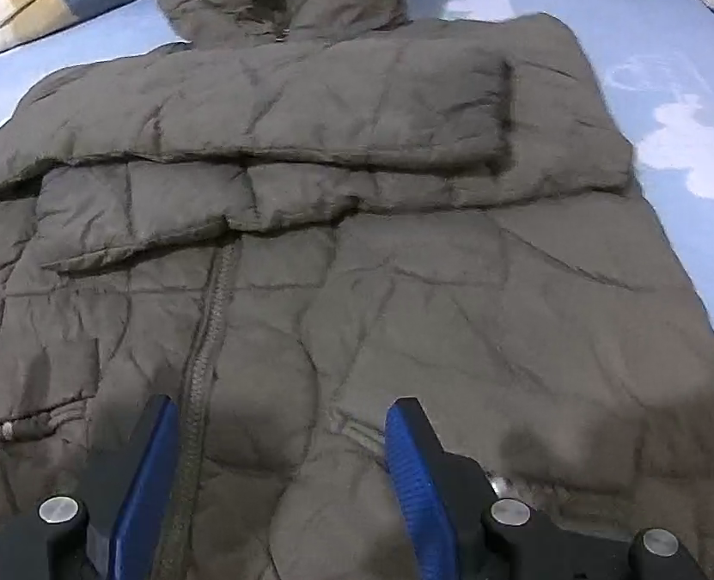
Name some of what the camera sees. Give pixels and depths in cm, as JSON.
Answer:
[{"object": "zipper", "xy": [204, 346], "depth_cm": 26.0}]

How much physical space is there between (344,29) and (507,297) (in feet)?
1.06

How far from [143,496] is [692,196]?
394 millimetres

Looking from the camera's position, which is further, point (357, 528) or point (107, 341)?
point (107, 341)

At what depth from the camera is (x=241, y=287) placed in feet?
0.92

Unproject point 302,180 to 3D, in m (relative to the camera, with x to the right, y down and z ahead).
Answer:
(-0.030, -0.062, 0.293)

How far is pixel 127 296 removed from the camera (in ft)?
0.93

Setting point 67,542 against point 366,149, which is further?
point 366,149

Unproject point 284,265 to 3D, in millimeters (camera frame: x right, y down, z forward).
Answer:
(-39, -14, 285)

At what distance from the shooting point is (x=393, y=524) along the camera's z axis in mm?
202

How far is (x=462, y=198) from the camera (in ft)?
0.98

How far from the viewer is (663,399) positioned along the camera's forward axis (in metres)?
0.21

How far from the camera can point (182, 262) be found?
290 mm

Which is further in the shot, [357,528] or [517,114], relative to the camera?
[517,114]

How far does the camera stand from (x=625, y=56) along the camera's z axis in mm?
446

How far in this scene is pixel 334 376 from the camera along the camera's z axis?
244 mm

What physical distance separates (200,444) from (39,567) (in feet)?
0.59

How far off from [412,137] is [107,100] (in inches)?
8.12
